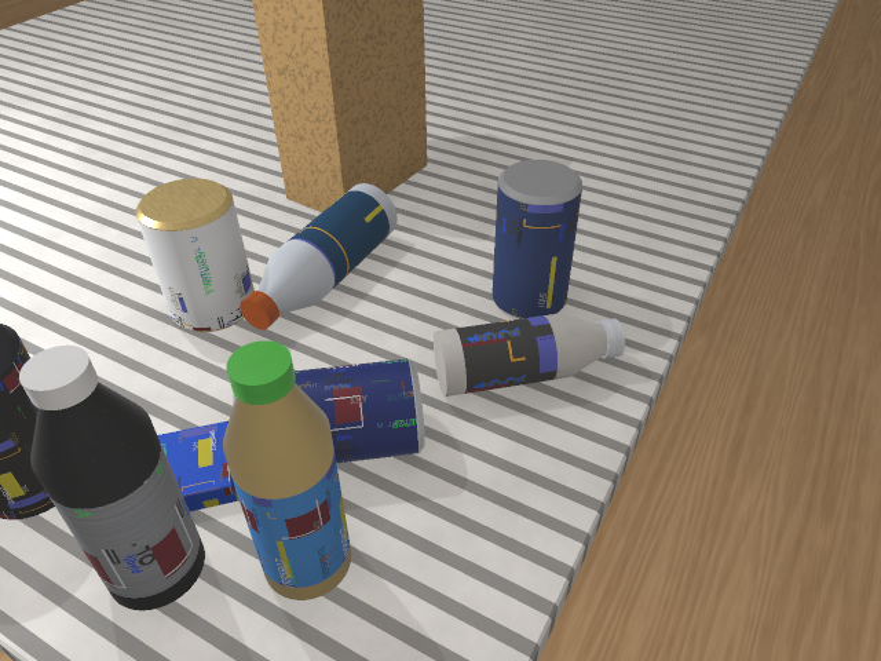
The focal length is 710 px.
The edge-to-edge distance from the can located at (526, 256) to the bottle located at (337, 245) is 11.6 centimeters.
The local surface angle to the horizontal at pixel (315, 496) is 90°.
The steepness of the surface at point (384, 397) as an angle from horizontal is 29°.
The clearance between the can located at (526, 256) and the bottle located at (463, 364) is 3.2 centimeters.
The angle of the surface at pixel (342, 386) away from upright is 81°.
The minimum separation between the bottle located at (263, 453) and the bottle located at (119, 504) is 3.7 centimeters.
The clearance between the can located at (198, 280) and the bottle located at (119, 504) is 18.7 centimeters.
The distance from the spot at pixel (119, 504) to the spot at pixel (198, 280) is 24.6 centimeters.
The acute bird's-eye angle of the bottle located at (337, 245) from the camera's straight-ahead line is 29°.
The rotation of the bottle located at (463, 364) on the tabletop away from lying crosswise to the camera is 12°.
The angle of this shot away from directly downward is 48°.
